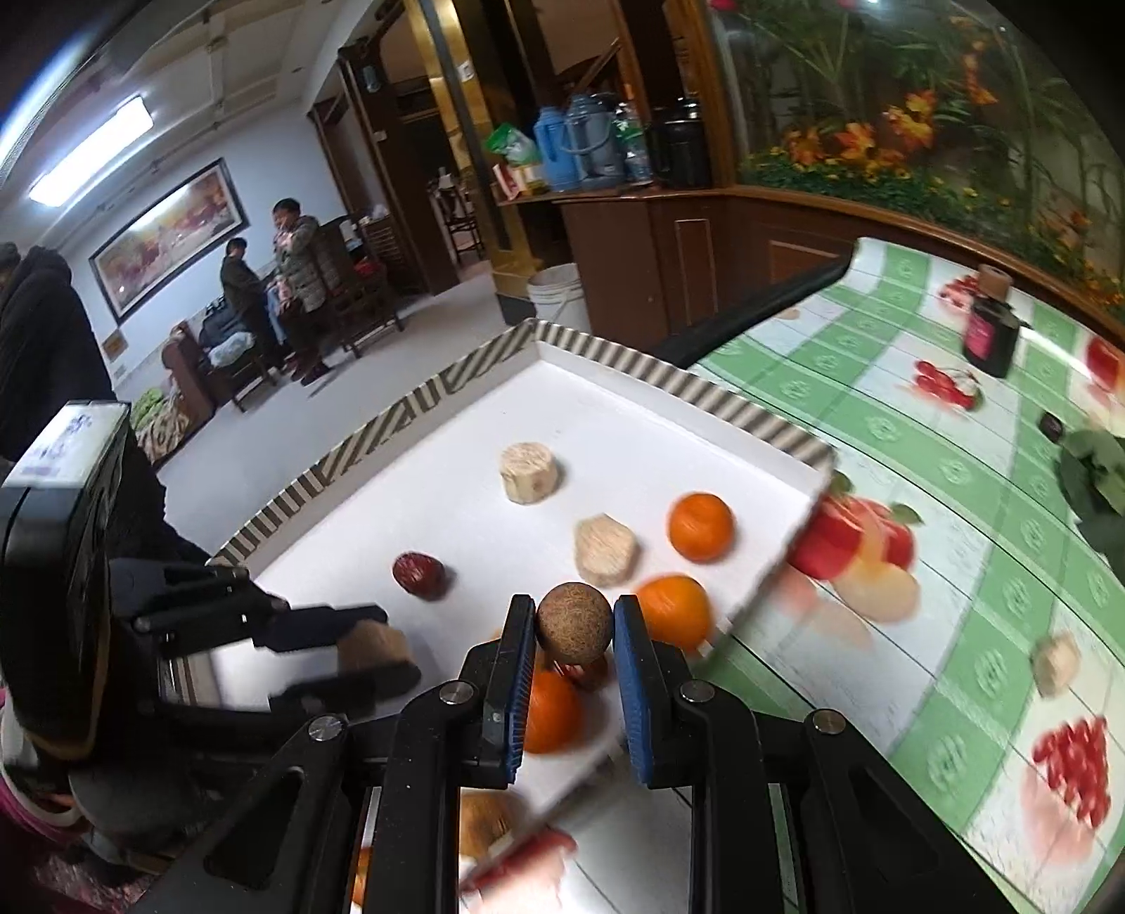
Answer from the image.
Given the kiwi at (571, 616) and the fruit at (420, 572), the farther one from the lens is the fruit.
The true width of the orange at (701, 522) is three centimetres.
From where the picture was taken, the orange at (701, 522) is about eighteen centimetres away.
